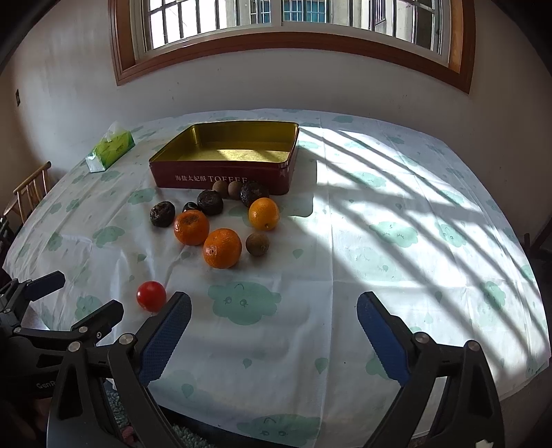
Q1. Copying the photo's arrangement of the orange at (223, 243) and the green tissue pack onto a shelf, which side would the orange at (223, 243) occupy, left or right?
1. left
2. right
A1. 2.

Q2. In a pixel editor, which arrow, right or left, would you hold to drag a marker placed on the orange at (223, 243) over to the green tissue pack?
1. left
2. right
A2. 1.

Q3. Flicking between left and right images of a stereo camera here, which would appear to jump less: the orange at (223, 243) or the green tissue pack?
1. the green tissue pack
2. the orange
A3. 1.

